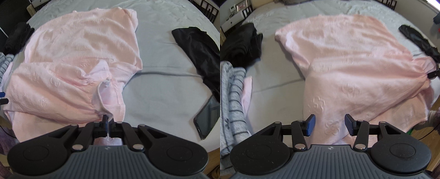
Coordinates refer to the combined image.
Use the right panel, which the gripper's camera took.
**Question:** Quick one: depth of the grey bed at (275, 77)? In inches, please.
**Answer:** 10.4 in

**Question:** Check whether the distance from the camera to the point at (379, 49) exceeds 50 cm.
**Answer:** No

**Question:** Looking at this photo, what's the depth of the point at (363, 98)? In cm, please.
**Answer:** 18.2 cm

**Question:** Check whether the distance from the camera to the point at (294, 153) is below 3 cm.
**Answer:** No

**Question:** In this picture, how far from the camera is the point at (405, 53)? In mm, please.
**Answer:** 315 mm

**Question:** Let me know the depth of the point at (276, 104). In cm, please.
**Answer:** 22.8 cm

